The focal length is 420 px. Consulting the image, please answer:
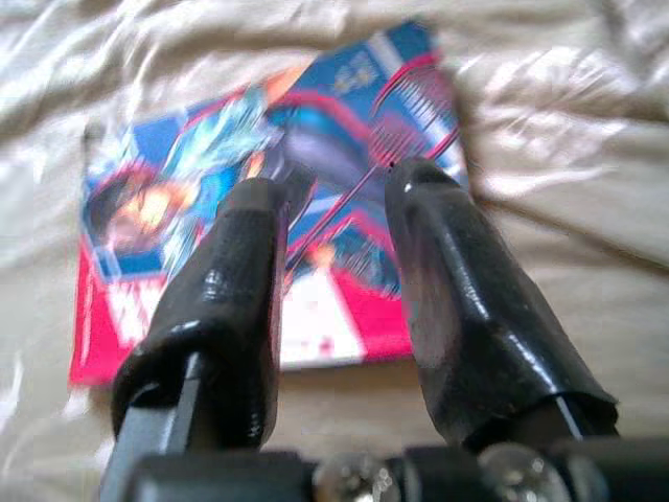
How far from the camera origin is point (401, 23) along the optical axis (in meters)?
0.219

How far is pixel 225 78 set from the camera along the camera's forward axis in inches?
9.88

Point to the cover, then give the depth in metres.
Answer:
[136,241], 0.236 metres

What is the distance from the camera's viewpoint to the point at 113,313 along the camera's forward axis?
22.7cm

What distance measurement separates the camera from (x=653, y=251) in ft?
0.503

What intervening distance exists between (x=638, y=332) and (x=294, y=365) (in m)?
0.137

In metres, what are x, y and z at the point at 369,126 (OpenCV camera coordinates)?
(0.019, -0.060, 0.207)

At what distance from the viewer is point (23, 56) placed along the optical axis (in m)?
0.313

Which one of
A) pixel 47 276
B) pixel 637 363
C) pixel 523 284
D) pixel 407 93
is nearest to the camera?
pixel 523 284

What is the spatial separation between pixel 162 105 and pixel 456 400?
257 millimetres

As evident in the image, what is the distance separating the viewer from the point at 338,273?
0.629ft

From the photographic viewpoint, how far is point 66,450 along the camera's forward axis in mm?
214

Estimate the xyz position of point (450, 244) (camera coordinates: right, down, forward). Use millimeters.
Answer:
(18, 0, 64)

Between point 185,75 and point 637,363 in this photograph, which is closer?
point 637,363

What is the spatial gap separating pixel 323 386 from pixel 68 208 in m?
0.196

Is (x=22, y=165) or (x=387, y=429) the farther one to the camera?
(x=22, y=165)

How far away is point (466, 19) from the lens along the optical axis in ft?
0.679

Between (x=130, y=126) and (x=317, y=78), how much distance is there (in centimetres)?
12.6
